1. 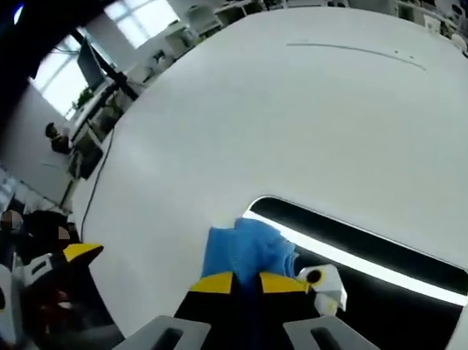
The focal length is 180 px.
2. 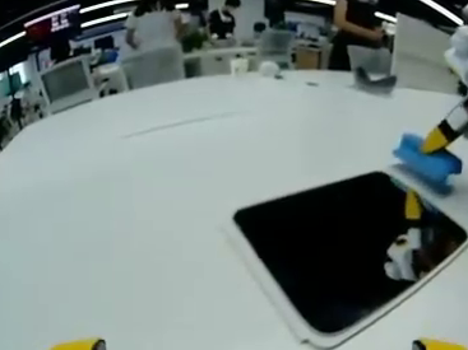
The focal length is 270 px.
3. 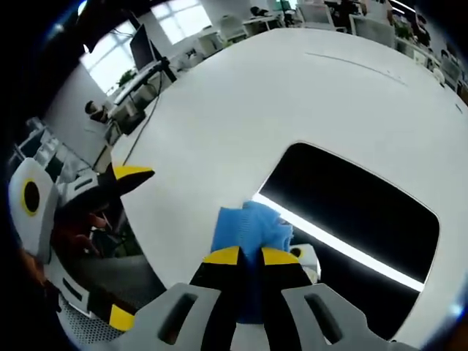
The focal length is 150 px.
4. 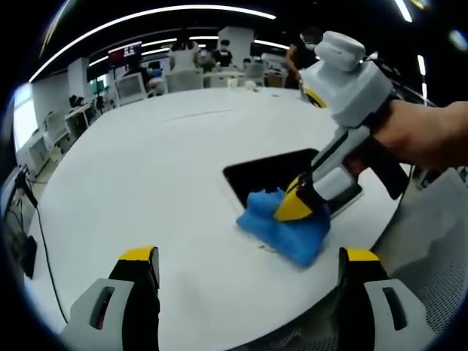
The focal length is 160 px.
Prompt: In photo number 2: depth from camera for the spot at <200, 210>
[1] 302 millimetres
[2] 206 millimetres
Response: 1

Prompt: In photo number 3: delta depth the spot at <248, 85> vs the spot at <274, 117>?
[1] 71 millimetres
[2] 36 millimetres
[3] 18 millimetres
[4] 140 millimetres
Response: 1

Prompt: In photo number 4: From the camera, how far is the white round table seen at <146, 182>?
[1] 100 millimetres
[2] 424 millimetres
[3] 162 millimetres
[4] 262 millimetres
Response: 4

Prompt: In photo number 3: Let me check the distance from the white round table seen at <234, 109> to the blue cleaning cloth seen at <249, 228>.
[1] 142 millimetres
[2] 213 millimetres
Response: 2

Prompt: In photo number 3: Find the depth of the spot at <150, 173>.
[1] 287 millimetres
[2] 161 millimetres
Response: 2

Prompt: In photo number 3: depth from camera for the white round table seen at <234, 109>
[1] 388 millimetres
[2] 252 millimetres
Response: 2

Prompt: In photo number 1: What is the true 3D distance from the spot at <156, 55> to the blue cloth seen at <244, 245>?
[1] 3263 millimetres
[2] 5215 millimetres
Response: 2

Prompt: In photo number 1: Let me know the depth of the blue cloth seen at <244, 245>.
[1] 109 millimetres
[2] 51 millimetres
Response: 1

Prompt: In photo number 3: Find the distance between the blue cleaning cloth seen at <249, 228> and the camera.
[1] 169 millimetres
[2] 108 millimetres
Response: 2

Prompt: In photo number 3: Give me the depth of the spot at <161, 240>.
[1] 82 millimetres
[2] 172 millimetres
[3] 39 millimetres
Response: 2

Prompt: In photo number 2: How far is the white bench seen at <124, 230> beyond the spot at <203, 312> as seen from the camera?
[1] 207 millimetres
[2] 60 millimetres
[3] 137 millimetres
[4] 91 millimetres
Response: 4

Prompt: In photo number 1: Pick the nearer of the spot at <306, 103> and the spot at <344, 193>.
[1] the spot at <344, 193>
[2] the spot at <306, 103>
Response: 1

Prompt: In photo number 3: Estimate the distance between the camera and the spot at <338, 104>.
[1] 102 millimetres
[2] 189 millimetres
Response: 2

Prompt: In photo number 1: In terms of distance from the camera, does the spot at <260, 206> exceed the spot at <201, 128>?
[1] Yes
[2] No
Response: 2

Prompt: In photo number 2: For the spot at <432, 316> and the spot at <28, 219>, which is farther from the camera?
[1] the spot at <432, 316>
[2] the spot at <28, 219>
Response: 2

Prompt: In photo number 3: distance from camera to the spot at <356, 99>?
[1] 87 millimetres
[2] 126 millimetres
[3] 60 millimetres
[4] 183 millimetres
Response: 4

